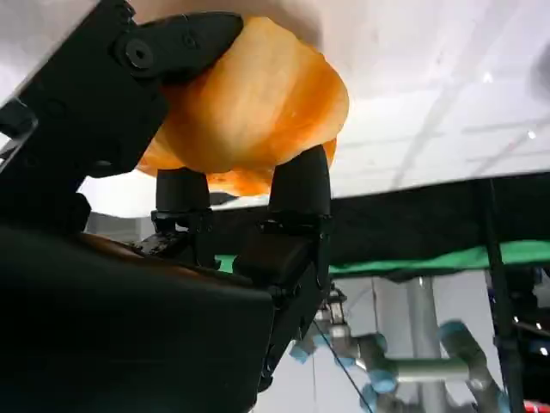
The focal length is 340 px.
Q1. Which is the more faraway one, the spot at pixel (351, 177) or the spot at pixel (527, 19)? Return JSON.
A1. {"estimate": "spot at pixel (351, 177)"}

Q2. Which is nearest the camera out of the spot at pixel (483, 87) and the spot at pixel (520, 211)? Return JSON.
A2. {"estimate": "spot at pixel (483, 87)"}

Q3. What's the straight distance from the spot at pixel (483, 87) over to the spot at pixel (390, 304) (centimeters)? Return JSON.
A3. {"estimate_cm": 156.1}

